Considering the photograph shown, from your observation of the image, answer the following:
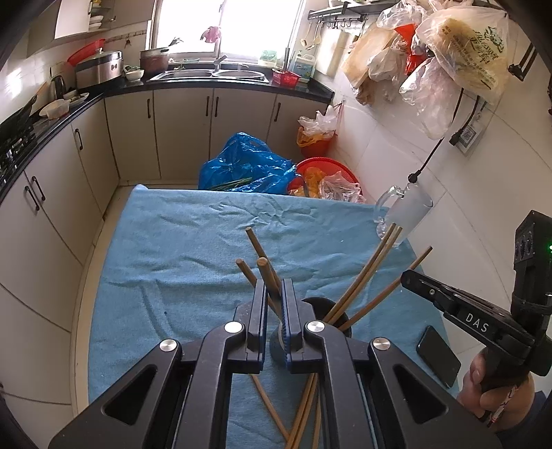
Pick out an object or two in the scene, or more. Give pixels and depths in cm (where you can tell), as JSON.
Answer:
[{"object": "black phone", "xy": [438, 356]}, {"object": "blue-covered table", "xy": [173, 259], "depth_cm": 32.9}, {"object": "red basin", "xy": [328, 169], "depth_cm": 88.6}, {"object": "dark round holder", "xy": [319, 303], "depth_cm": 24.0}, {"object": "blue bag", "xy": [245, 166], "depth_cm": 75.8}, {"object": "frosted glass mug", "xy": [407, 211]}]

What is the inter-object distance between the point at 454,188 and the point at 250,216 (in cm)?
58.4

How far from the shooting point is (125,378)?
0.141 feet

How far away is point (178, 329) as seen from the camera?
0.853 ft

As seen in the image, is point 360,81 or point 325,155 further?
point 325,155

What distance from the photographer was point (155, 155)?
3.995 feet

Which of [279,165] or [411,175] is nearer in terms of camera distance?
[411,175]

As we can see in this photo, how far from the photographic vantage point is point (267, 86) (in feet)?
3.323

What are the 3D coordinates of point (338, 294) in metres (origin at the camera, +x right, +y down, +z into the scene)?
(0.115, 0.116, 0.358)

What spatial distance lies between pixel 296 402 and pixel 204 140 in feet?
4.483

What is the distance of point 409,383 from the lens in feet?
0.147

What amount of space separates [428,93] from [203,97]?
1.102 metres

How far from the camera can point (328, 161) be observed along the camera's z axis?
34.31 inches

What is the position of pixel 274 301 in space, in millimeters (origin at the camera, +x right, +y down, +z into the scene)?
(0, 44, 125)

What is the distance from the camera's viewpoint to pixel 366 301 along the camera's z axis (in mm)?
359

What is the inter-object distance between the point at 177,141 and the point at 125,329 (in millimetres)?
1252

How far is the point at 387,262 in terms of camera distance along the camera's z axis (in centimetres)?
43.7
